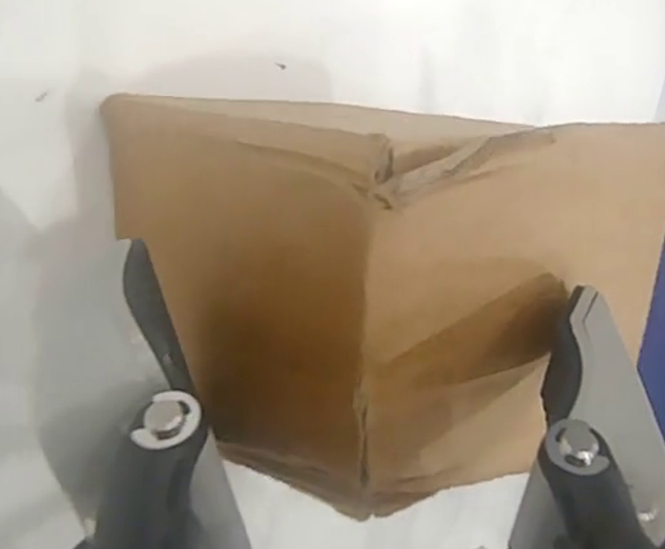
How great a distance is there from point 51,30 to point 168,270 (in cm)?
5.6

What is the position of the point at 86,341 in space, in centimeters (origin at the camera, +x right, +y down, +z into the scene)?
(-3.9, 1.1, 10.0)

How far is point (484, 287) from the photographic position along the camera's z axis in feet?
0.38

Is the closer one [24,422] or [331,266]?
[331,266]

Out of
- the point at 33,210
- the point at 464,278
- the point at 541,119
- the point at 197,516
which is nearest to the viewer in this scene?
the point at 197,516

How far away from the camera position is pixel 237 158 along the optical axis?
114mm

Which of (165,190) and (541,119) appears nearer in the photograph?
(165,190)

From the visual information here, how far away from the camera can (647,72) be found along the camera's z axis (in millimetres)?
505

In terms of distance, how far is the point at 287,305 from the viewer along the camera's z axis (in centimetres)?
11.3

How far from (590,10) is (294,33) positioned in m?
0.27

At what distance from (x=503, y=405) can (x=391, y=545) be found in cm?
21.2

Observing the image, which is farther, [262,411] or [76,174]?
[76,174]

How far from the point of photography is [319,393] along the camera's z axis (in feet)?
0.37

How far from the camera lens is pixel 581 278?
0.14 metres

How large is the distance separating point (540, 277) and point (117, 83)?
0.349ft

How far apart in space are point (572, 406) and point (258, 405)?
0.194 ft

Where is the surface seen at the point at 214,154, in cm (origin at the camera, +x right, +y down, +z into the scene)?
(-2.2, -2.2, 11.8)

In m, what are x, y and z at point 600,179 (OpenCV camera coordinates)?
(0.059, -0.021, 0.132)

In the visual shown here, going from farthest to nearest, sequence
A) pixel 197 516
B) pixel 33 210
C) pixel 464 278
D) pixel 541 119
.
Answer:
pixel 541 119 > pixel 33 210 > pixel 464 278 > pixel 197 516

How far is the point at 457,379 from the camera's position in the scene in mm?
118

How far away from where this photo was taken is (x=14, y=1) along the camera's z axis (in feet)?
0.42

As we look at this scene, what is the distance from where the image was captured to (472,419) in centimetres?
12.4
